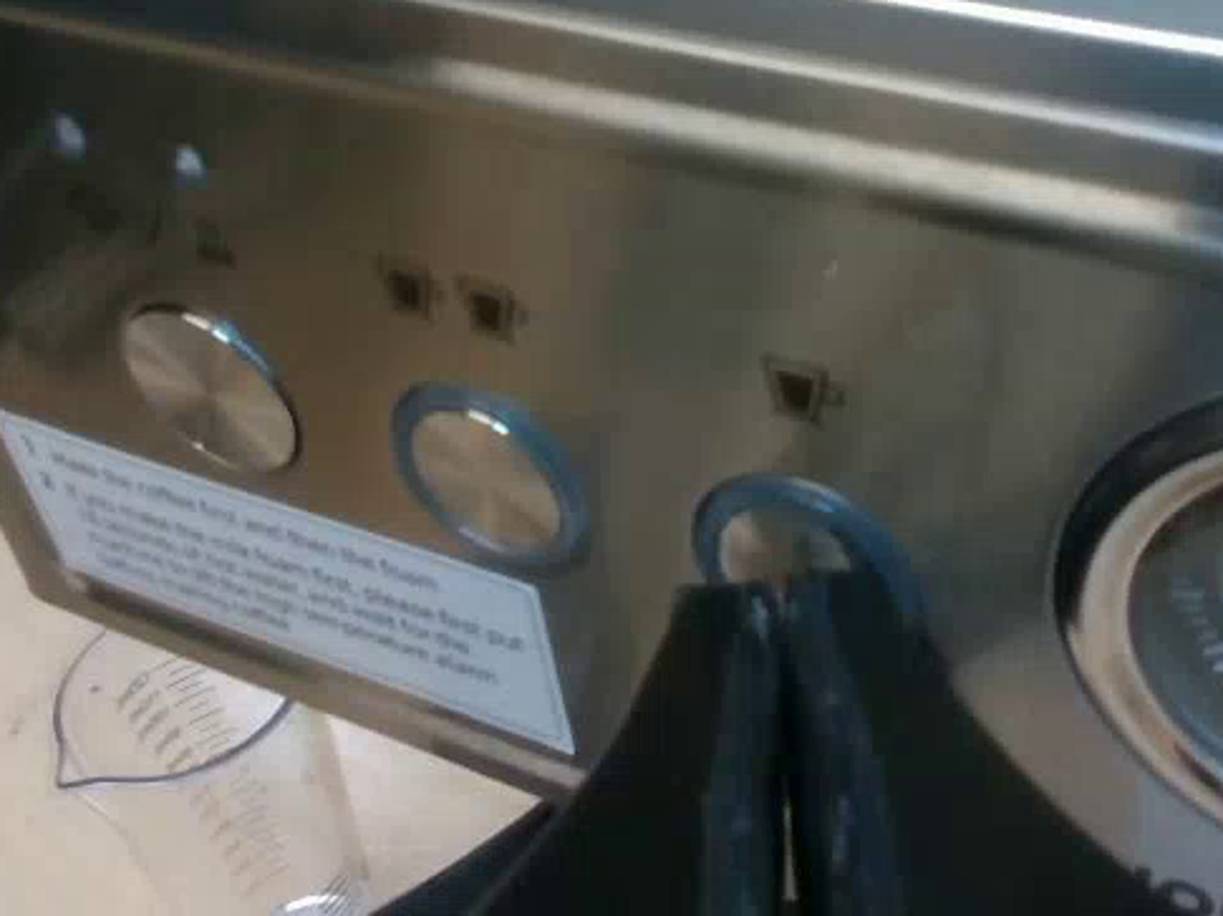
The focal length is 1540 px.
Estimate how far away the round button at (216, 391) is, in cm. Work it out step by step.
Real size: about 1.9 cm
Edge pixels: (138, 312), (286, 461)
Size in pixels = sqrt((286 - 138)^2 + (461 - 312)^2) = 210 px
Distance = focal length * real size / size in pixels = 1540 * 1.9 / 210 = 13.9 cm
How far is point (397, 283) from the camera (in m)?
0.124
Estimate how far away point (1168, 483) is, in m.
0.102
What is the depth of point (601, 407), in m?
0.122
